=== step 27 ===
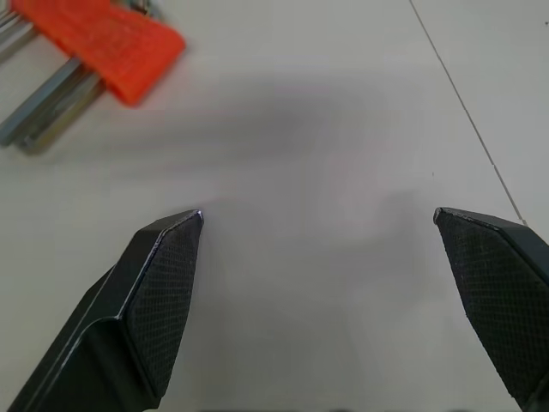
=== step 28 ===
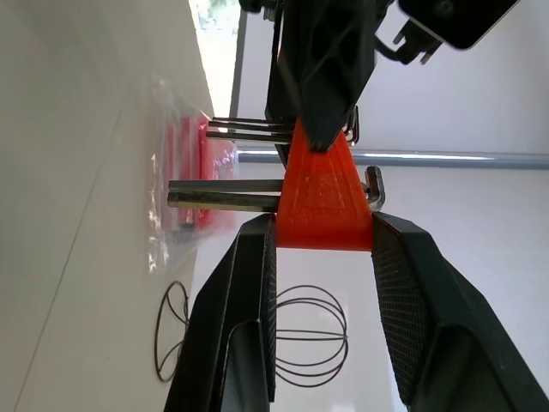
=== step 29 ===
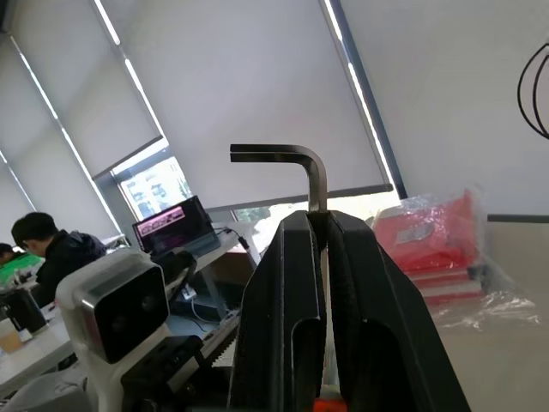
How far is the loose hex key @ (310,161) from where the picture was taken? 10.4 cm.
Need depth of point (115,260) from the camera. 16.9 cm.
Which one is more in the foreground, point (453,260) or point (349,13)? Point (453,260).
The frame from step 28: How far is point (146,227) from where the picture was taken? 39.6 cm.
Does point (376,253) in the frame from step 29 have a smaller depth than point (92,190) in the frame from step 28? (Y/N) Y.
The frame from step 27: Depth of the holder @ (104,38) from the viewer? 11.2 cm.
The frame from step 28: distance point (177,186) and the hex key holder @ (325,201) 4.7 cm.
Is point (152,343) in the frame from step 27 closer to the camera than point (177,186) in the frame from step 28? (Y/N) Y.
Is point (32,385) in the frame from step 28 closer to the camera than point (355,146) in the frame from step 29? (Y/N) Y.
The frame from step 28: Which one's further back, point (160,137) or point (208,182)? Point (160,137).
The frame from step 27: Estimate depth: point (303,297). 10.7 cm.
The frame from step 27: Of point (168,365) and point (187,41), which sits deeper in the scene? Point (187,41).
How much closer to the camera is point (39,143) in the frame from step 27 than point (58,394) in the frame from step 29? 8.0 cm.
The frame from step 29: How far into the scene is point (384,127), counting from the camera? 98.4 cm.
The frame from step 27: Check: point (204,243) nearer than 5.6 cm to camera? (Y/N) N.
